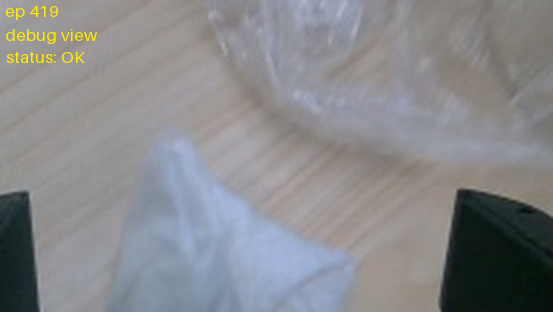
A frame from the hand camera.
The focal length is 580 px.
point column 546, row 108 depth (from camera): 7.8 in.
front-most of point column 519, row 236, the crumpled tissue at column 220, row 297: Point column 519, row 236.
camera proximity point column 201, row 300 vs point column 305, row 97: Point column 201, row 300.
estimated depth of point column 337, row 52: 7.3 in.
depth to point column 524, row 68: 7.9 in.
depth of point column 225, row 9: 7.3 in.
